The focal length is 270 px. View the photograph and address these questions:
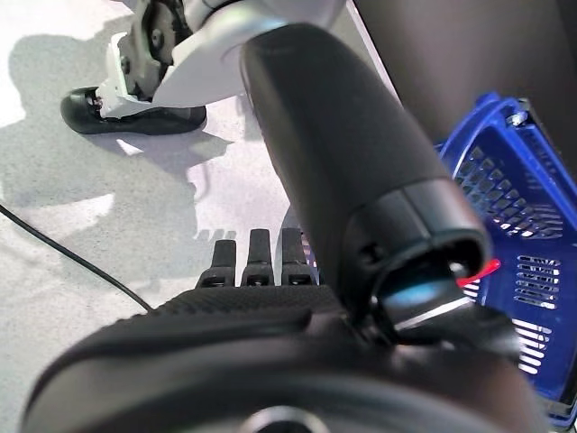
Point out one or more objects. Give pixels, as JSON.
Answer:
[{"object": "basket", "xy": [514, 189]}]

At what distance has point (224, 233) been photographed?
1.556ft

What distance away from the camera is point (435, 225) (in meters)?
0.05

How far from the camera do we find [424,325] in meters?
0.05

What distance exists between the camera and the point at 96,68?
389mm
